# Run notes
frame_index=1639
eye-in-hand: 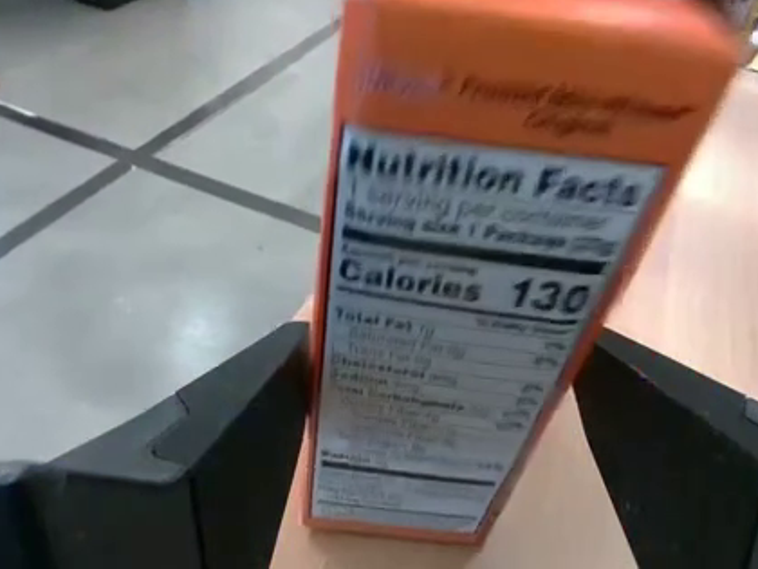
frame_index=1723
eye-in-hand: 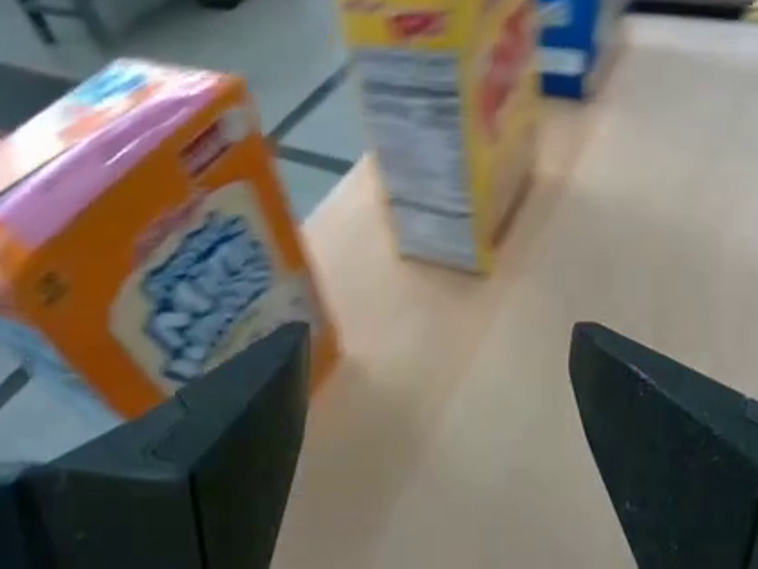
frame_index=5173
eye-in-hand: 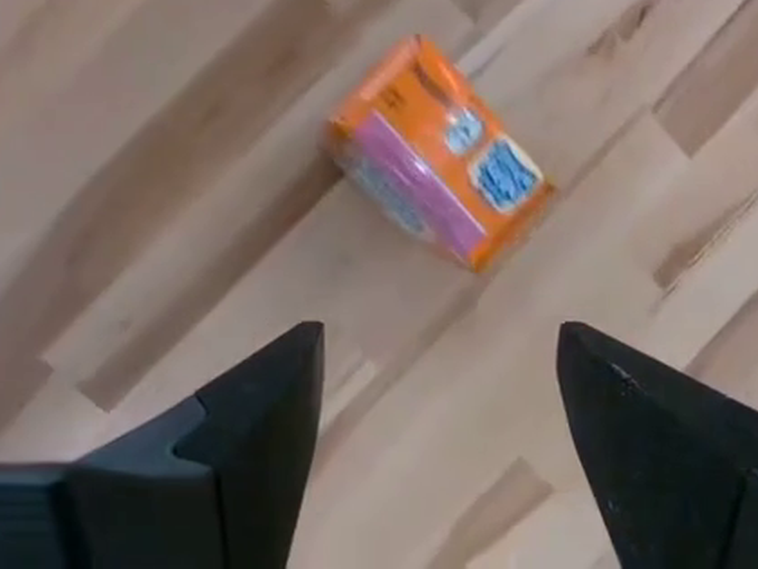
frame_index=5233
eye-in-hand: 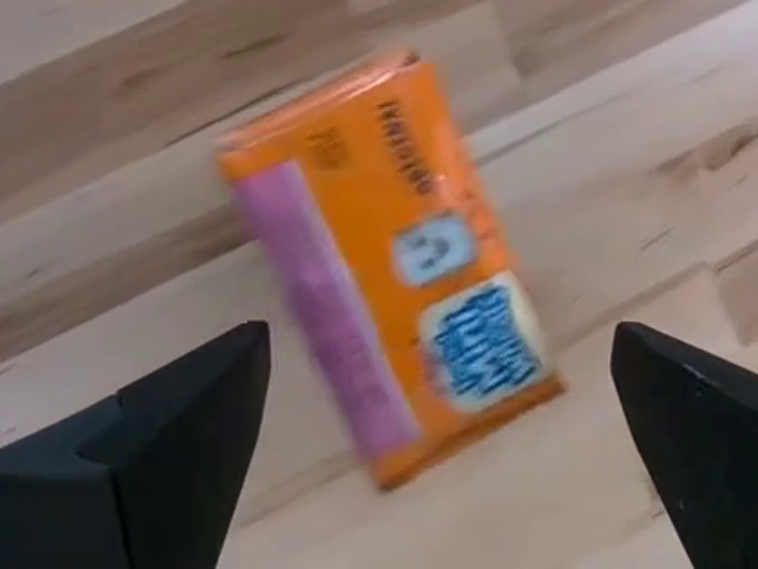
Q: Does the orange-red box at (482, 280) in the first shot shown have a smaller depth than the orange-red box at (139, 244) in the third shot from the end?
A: Yes.
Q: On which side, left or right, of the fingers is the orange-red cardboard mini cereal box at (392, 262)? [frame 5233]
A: Left.
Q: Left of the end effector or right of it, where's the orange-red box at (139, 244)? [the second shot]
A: Left.
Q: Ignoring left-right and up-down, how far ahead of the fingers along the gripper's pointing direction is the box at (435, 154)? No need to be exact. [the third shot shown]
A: 9 cm.
